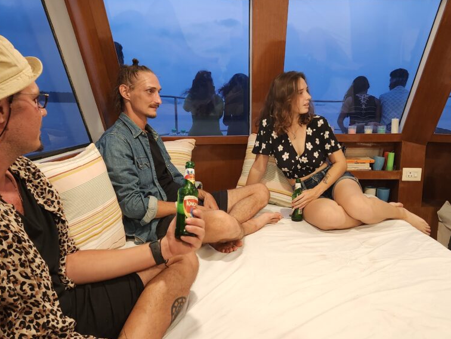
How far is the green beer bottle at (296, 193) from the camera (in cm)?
219.0
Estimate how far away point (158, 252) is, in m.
1.16
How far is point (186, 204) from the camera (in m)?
1.18
